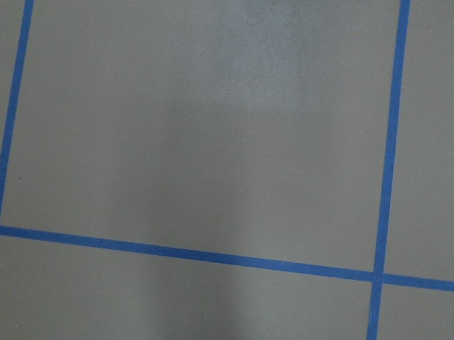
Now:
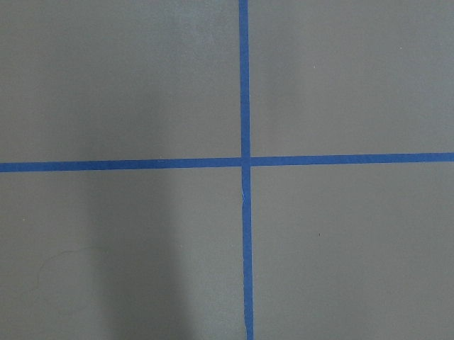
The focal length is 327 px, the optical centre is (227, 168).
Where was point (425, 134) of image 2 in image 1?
out of view
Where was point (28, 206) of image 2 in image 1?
[138, 289]
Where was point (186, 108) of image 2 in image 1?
[318, 208]
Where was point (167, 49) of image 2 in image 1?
[306, 145]
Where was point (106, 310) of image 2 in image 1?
out of view
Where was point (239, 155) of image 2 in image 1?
[371, 269]
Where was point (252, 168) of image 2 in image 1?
[382, 284]
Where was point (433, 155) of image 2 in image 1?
out of view
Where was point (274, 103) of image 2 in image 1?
[415, 216]
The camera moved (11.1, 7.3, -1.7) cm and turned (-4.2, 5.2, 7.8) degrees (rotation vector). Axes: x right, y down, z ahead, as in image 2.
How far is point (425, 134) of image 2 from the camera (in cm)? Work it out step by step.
In image 1: out of view, so can't triangulate
Depth ≈ 37.7 cm
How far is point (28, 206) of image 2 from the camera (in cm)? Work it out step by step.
In image 1: (138, 289)
Lens distortion: small
Without the rotation = (138, 289) rotated by (4.2, -5.2, -7.8) degrees = (124, 278)
Shift in x = 124 − 28 = 96 px
Pixels from centre = 124 − 227 = -103 px
Depth = (focal length × move right − pixels from centre × move ahead) / shift = (327 × 11.1 − (-103) × (-1.7)) / 96 = (3629.7 − 175.1) / 96 = 3454.6 / 96 = 36.0 cm
